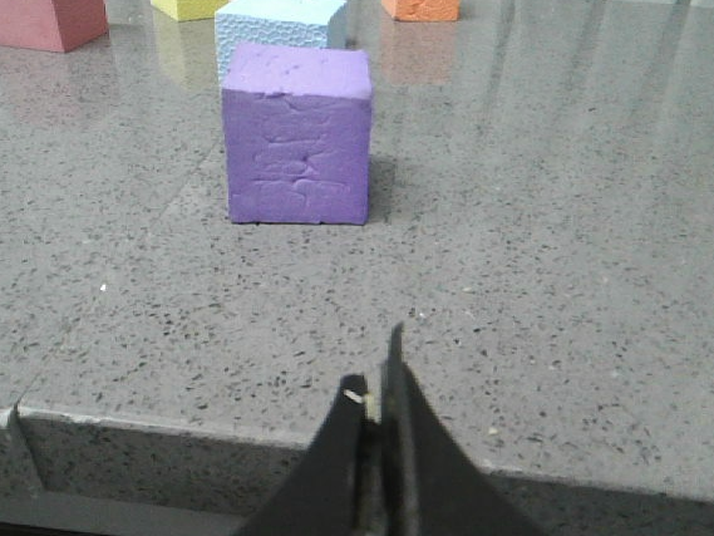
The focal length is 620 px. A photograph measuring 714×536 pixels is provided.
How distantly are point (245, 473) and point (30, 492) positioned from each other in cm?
6.9

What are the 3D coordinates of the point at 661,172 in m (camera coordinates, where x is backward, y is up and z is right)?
(-0.324, 0.050, 0.161)

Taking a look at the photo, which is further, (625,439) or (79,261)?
(79,261)

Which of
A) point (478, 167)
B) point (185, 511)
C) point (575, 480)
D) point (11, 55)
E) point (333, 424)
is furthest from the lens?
point (11, 55)

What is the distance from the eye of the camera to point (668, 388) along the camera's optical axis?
198mm

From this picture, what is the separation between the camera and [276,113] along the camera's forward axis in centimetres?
23.9

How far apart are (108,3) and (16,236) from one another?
38.6 cm

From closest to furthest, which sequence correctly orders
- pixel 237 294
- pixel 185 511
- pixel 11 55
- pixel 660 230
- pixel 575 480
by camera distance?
pixel 575 480
pixel 185 511
pixel 237 294
pixel 660 230
pixel 11 55

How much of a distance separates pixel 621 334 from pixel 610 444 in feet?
0.17

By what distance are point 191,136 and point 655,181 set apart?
24.6 cm

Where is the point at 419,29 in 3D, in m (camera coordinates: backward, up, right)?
(-0.537, 0.209, 0.055)

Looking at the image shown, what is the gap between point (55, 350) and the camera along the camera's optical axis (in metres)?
0.20

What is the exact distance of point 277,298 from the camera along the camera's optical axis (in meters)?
0.23

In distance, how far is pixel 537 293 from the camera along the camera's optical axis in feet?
0.77

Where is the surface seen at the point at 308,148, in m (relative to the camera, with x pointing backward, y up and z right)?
(-0.248, 0.048, -0.020)

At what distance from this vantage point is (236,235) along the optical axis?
0.26m

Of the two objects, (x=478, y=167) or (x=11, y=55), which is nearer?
(x=478, y=167)

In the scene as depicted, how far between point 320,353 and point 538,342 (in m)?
0.07

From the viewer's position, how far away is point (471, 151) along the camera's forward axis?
0.34 metres

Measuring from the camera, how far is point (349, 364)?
201mm

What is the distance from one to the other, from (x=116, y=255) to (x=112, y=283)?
0.059ft

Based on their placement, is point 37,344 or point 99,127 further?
point 99,127

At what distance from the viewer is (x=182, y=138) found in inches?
13.11
